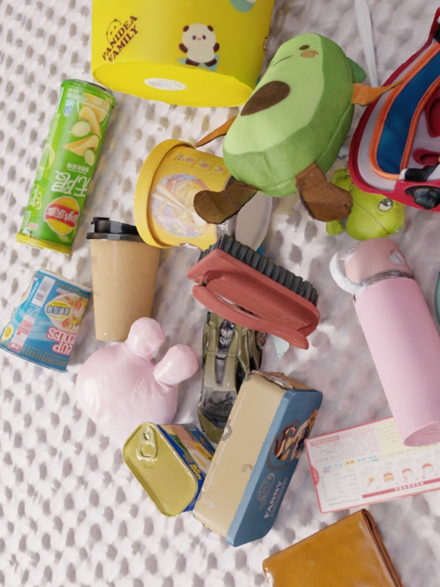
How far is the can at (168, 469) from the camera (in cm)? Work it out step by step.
Opposite edges: (168, 424), (168, 516)
Actual size across the view: about 10.0 cm
Size in the image = 516 - 424 = 92 px
Focal length: about 750 px
Distance from the camera = focal length * actual size / size in the image = 750 * 10.0 / 92 = 81.5 cm
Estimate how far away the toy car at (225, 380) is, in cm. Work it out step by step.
Opposite edges: (236, 325), (213, 442)
Actual size across the view: about 13.1 cm
Size in the image = sqrt((236 - 213)^2 + (442 - 325)^2) = 119 px
Distance from the camera = focal length * actual size / size in the image = 750 * 13.1 / 119 = 82.6 cm
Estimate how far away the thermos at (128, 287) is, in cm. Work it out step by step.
Opposite edges: (107, 217), (117, 342)
Actual size across the view: about 14.8 cm
Size in the image = sqrt((117 - 107)^2 + (342 - 217)^2) = 125 px
Distance from the camera = focal length * actual size / size in the image = 750 * 14.8 / 125 = 88.8 cm
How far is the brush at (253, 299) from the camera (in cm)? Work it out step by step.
Opposite edges: (198, 260), (315, 328)
Actual size across the view: about 13.9 cm
Size in the image = sqrt((315 - 198)^2 + (328 - 260)^2) = 135 px
Distance from the camera = focal length * actual size / size in the image = 750 * 13.9 / 135 = 77.2 cm
